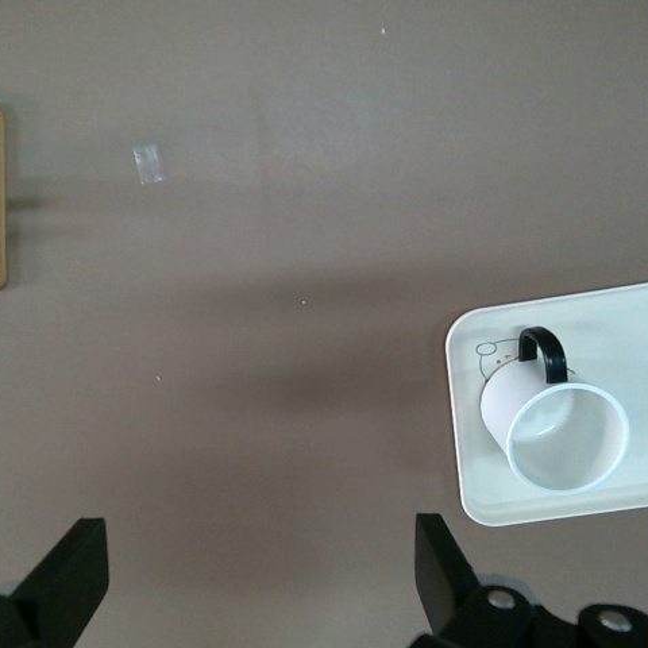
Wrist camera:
To centre the tray seen at (645,340) by trimming the frame, which side should I trim, right or left?

Left

Where would you grab the cup seen at (560,431), its right or left side, to pull it out toward the nearest side edge of the image?

Right

To look directly at the cup seen at (560,431), should a person sharing the camera's viewpoint turn right or left?

Right

